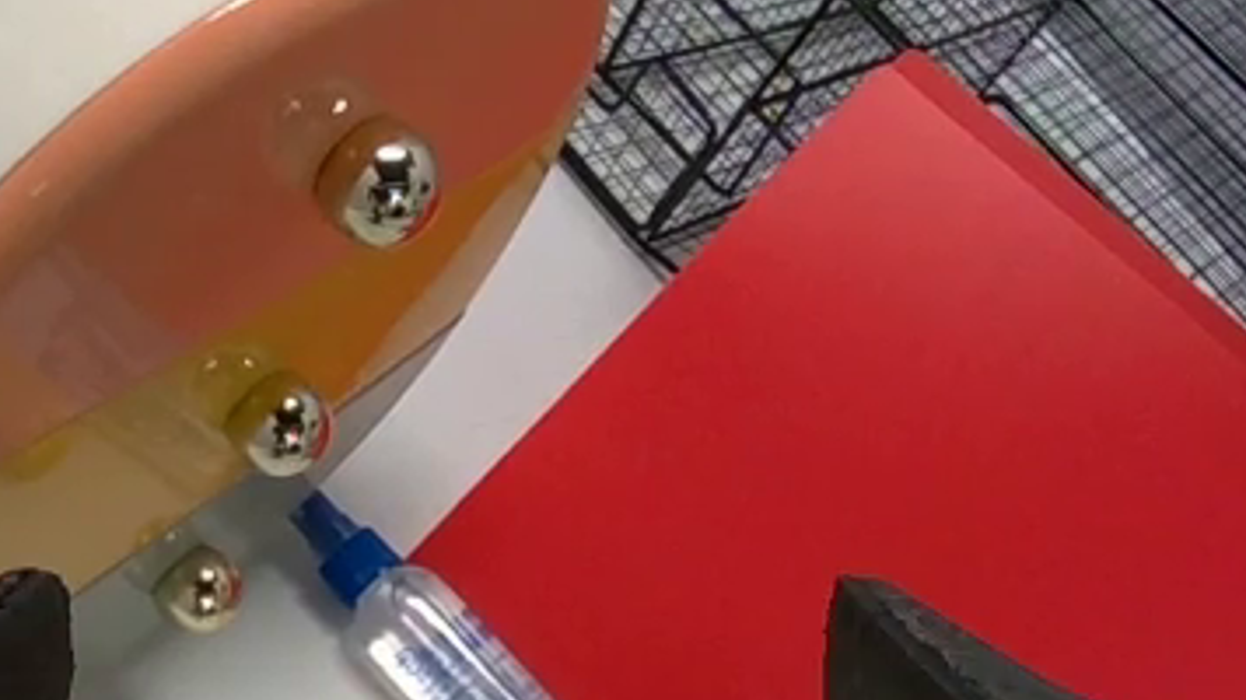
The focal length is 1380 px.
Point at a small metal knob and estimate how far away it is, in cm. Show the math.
Location: (379, 176)
Opposite edges: (340, 142), (424, 226)
Span in pixels = √((424 - 340)² + (226 - 142)²) = 119 px
Real span ≈ 2.1 cm
Depth = focal length · real span / span in pixels = 1380 · 2.1 / 119 = 24.4 cm
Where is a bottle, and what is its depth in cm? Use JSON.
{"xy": [418, 635], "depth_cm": 42.5}
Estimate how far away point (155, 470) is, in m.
0.284
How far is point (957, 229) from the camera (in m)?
0.441
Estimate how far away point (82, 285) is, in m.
0.207
